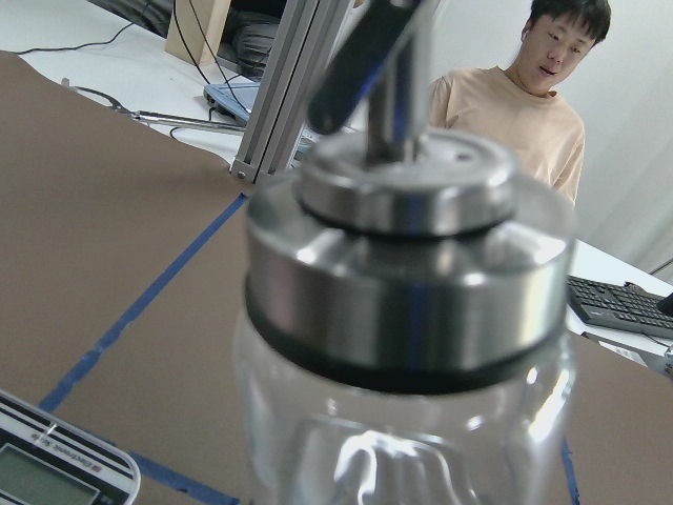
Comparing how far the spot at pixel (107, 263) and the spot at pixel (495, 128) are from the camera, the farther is the spot at pixel (495, 128).
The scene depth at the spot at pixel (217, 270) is 45.9 centimeters.
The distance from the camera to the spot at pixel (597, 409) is 52.8 centimeters.
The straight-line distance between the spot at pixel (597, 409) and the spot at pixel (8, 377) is 54.6 centimeters.
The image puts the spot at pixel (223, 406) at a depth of 34.5 centimeters.
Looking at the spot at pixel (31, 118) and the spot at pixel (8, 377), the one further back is the spot at pixel (31, 118).
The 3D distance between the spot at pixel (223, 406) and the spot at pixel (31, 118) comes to 41.5 centimeters.
